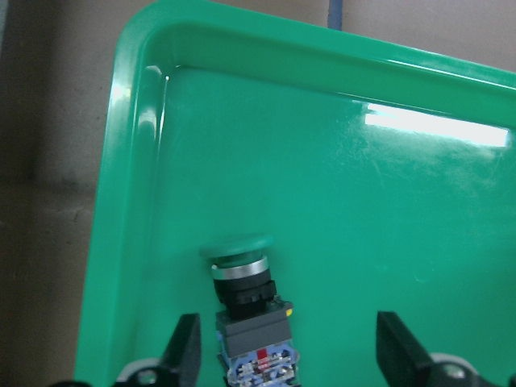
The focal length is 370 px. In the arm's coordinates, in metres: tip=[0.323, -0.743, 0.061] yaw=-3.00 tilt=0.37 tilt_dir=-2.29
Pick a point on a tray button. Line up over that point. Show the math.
Tray button: at (246, 302)
Where the gripper would land: (268, 319)
Offset right in the image ~ -0.011 m
Offset up in the image ~ 0.009 m
Image right, in the arm's axes = (cos(yaw), sin(yaw)) = (cos(-3.00), sin(-3.00)) = (-0.990, -0.141)
Image up, in the arm's axes = (-sin(yaw), cos(yaw)) = (0.141, -0.990)
Move = offset right * image right + offset up * image up = -0.011 * (-0.990, -0.141) + 0.009 * (0.141, -0.990) = (0.012, -0.007) m
Goal = tip + move = (0.323, -0.743) + (0.012, -0.007) = (0.335, -0.750) m
Length of the move = sqrt(0.012**2 + (-0.007)**2) = 0.014 m
Lined up already (within 0.02 m)? 0.014 < 0.02, so yes
